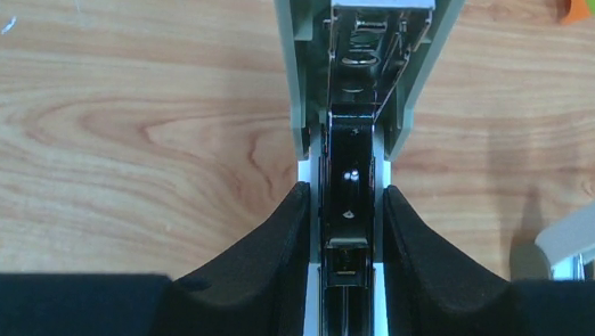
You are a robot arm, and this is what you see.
**What's the length of the vector from the surface at [543, 14] to the surface at [530, 183] in cm?**
8.5

**What's the range from the camera to the surface at [530, 183] in cm?**
23.0

**Quick check: how far is the surface at [243, 219] from the surface at [137, 172] in cm?**
4.3

**What is the distance between the camera and the surface at [505, 211] in cm?**
22.6

**Quick one: depth of the surface at [160, 21] in cm?**
19.0

**Can you tell how far the surface at [543, 14] is from the camera in cm?**
23.0

